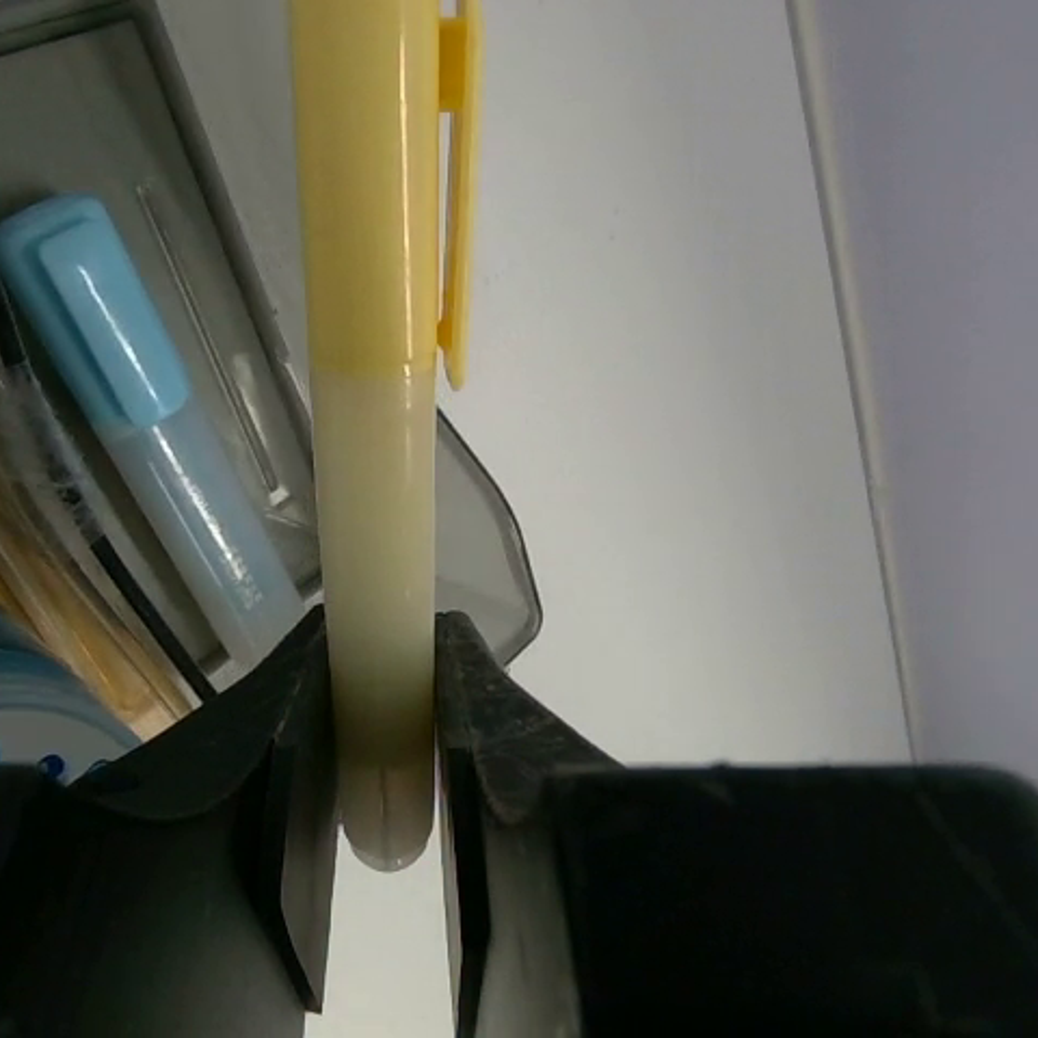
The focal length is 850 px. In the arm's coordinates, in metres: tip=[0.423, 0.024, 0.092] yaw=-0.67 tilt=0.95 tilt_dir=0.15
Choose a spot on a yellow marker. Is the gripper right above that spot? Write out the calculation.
Yellow marker: pixel (381, 65)
Where the gripper would land: (199, 548)
Offset right in the image ≈ -0.039 m, ignoring height (the point only appears right of the landing spot because of the viewpoint)
Offset up in the image ≈ 0.074 m
Image right, in the arm's axes = (cos(yaw), sin(yaw)) = (cos(-0.67), sin(-0.67)) = (0.784, -0.621)
Image up, in the arm's axes = (-sin(yaw), cos(yaw)) = (0.621, 0.784)
Move = offset right × image right + offset up × image up = -0.039 × (0.784, -0.621) + 0.074 × (0.621, 0.784) = (0.015, 0.082) m
New position = tip + move = (0.423, 0.024) + (0.015, 0.082) = (0.438, 0.106) m
Distance to move = √(0.015² + 0.082²) = 0.083 m
Lined up (within 0.02 m)? 0.083 ≥ 0.02, so no
